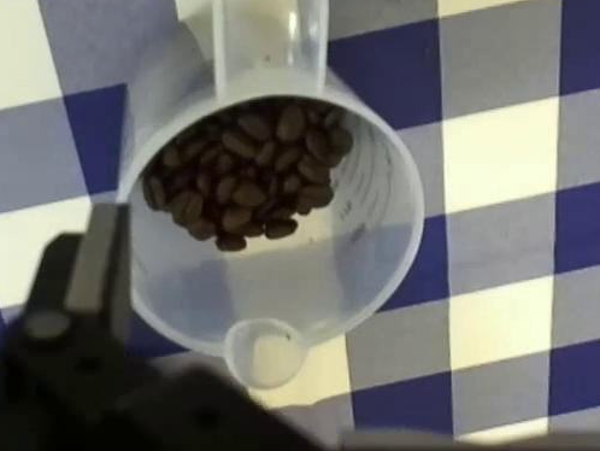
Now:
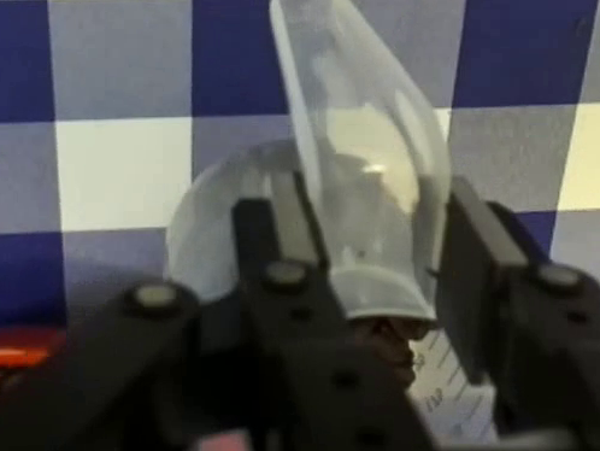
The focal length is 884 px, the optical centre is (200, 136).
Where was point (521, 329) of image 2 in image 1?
on the gripper
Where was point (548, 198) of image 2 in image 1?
[435, 204]
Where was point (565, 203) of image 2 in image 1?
[452, 205]
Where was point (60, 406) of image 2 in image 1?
on the gripper
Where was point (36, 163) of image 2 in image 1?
out of view
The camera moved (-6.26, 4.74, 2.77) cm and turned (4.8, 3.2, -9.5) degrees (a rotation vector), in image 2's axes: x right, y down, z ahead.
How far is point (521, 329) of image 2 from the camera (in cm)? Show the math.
In image 1: it moves with the camera, so can't triangulate
Depth ≈ 12.3 cm
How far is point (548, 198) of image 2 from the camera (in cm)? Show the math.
In image 1: (435, 204)
Lens distortion: small
Corrected for the turn = (435, 204) rotated by (-4.8, -3.2, 9.5) degrees = (365, 311)
Disparity in x = 365 - 548 = -183 px
Pixels from centre = 365 - 200 = 165 px
Depth = (focal length · move right - pixels from centre · move ahead) / disparity = (884 · (-6.26) - 165 · 2.77) / (-183) = (-5533.84 - 457.05) / (-183) = -5990.89 / (-183) = 32.7 cm
